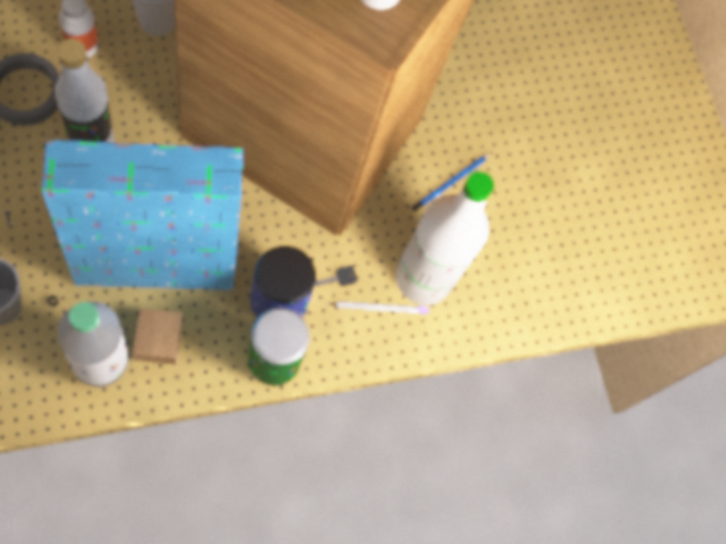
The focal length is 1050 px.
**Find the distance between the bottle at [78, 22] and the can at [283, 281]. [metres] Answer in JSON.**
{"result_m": 0.45}

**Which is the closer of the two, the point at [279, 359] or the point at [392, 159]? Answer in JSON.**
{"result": "point at [279, 359]"}

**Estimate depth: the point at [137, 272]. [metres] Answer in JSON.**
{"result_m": 1.26}

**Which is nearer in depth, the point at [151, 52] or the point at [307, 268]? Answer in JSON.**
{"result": "point at [307, 268]"}

